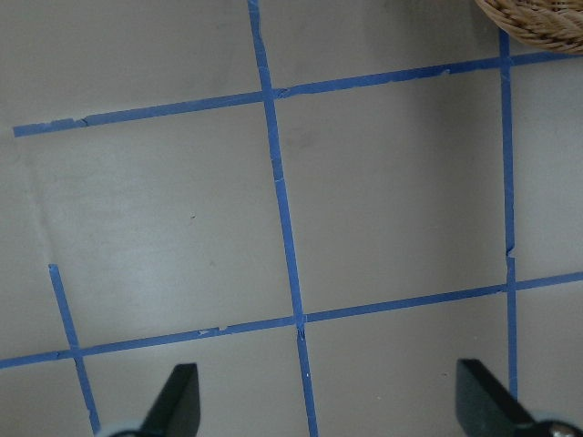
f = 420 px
The lateral offset of the wicker basket at (x=547, y=25) from the gripper fingertips is 0.203 m to the right.
In the gripper's camera frame, the direction toward the wicker basket at (x=547, y=25) is up.
Moving straight along its axis, the tool tip reaches the level of the wicker basket at (x=547, y=25) after 0.220 m.
